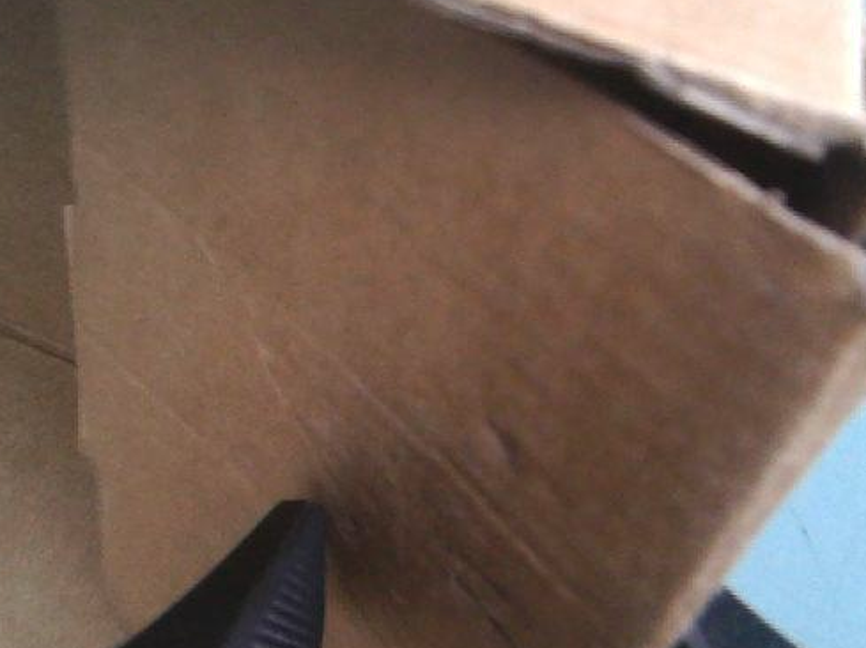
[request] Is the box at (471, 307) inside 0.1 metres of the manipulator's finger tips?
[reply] yep
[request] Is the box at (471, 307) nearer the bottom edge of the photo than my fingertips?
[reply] nope
